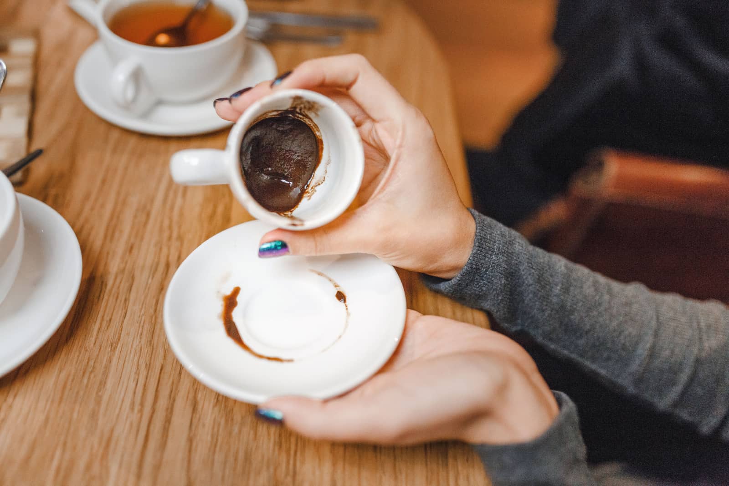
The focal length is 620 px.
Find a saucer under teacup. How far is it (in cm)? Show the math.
Pixel: (282, 319)
Edge pixels: (164, 310), (403, 325)
Apparent size = sqrt((403 - 164)^2 + (325 - 310)^2) = 239 px
Real size ≈ 11.3 cm
Distance from the camera = focal length * real size / apparent size = 620 * 11.3 / 239 = 29.3 cm
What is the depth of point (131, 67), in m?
0.350
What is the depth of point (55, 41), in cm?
43.3
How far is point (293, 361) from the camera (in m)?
0.281
